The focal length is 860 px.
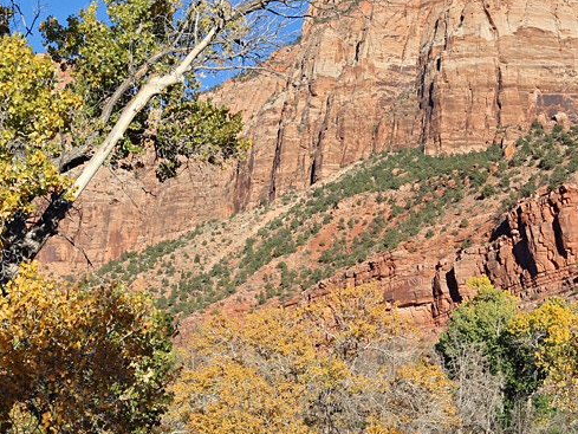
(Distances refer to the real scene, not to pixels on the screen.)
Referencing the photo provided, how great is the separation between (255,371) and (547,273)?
41.4 meters

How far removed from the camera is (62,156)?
8.10 metres

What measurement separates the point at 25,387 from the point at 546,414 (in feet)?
99.9

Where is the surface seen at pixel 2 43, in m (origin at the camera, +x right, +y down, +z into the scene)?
(-2.43, -1.47, 7.29)

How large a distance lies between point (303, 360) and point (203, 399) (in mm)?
3561

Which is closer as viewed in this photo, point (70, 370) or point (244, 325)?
point (70, 370)

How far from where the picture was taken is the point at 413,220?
3028 inches

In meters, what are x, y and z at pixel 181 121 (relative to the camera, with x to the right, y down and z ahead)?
(-1.23, -1.09, 9.83)

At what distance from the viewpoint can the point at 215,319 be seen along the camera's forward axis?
93.8ft

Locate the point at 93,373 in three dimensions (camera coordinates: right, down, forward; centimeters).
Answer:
(-159, 127, 691)

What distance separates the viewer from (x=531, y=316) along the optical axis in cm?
4282

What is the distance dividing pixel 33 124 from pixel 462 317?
143 ft

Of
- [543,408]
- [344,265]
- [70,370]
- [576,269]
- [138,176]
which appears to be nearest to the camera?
[70,370]

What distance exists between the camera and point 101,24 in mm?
9088

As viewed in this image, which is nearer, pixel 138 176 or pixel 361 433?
pixel 138 176

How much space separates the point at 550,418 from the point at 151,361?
28.8 meters

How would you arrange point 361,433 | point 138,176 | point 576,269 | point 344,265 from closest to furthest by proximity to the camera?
point 138,176
point 361,433
point 576,269
point 344,265

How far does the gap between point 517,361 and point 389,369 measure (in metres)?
15.6

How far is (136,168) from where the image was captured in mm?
9716

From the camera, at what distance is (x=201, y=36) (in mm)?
9266

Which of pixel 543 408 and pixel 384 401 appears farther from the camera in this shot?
pixel 543 408

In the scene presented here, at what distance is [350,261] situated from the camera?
2984 inches

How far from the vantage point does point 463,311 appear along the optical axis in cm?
5061
